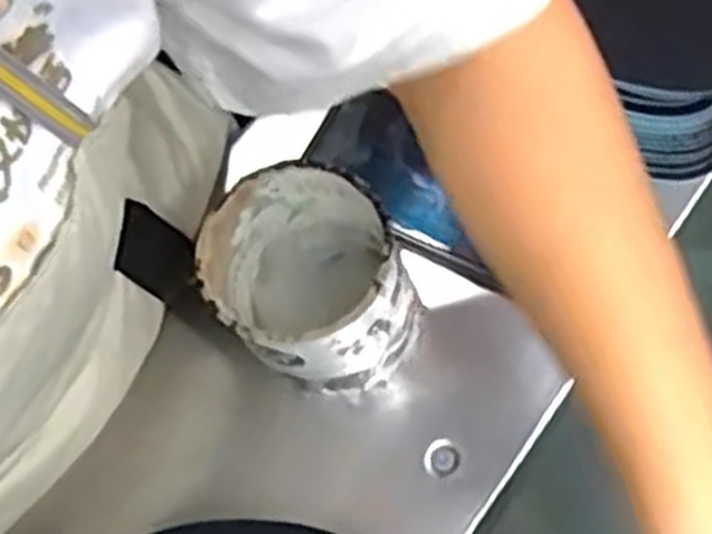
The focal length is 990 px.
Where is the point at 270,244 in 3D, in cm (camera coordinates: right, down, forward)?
(-3.8, -1.1, 49.4)

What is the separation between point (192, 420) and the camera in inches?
22.45

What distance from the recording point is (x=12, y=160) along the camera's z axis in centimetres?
26.5

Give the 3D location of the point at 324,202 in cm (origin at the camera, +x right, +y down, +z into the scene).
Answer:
(-1.2, -3.1, 48.0)

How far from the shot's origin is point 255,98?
0.35 metres

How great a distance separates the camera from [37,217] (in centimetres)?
27.4

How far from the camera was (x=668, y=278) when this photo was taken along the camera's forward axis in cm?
29.4

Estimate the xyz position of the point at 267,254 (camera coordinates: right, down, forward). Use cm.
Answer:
(-4.0, -0.7, 49.9)

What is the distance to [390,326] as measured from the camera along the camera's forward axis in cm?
46.0

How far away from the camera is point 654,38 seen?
1.514 feet

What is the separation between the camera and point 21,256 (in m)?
0.27

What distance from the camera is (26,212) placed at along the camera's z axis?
0.889ft
